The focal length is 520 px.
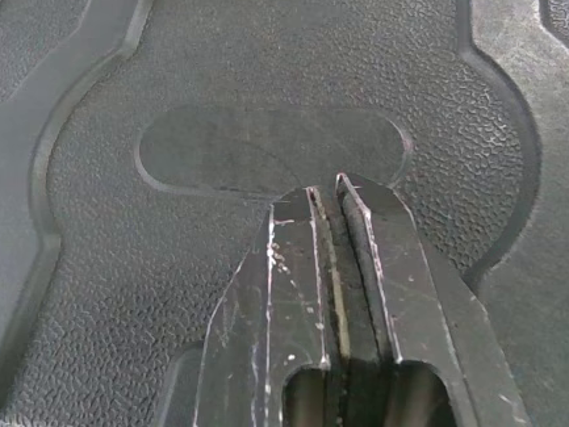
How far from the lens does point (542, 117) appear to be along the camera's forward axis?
11.9cm

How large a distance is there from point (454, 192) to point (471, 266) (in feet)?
0.059

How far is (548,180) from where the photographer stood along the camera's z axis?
0.112 m

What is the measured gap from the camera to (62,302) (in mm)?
116

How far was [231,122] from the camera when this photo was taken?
0.134m

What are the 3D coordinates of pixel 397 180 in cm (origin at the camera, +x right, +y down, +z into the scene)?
(2.6, -0.8, 11.9)

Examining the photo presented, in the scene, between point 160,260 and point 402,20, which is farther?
point 402,20

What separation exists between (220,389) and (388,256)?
2.7 centimetres

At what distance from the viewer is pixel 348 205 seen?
0.090m

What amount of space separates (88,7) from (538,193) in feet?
0.469

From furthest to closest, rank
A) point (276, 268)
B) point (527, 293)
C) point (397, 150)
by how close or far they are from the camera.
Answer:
point (397, 150) > point (527, 293) > point (276, 268)

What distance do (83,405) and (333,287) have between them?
6.4 centimetres

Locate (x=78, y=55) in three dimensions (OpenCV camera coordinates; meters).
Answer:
(-0.063, -0.048, 0.153)

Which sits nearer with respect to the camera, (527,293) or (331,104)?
(527,293)

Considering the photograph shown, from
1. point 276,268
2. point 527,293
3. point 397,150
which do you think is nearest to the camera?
point 276,268

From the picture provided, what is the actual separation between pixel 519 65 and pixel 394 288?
0.299 ft

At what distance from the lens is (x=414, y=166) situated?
0.120 meters

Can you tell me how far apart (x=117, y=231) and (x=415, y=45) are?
0.301 ft

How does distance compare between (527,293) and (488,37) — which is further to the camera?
(488,37)

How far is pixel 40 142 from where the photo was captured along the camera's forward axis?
5.47 inches

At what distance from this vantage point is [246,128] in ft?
0.434

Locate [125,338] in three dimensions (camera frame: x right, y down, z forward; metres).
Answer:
(-0.033, 0.026, 0.110)

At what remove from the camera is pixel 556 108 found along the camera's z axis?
0.393 ft
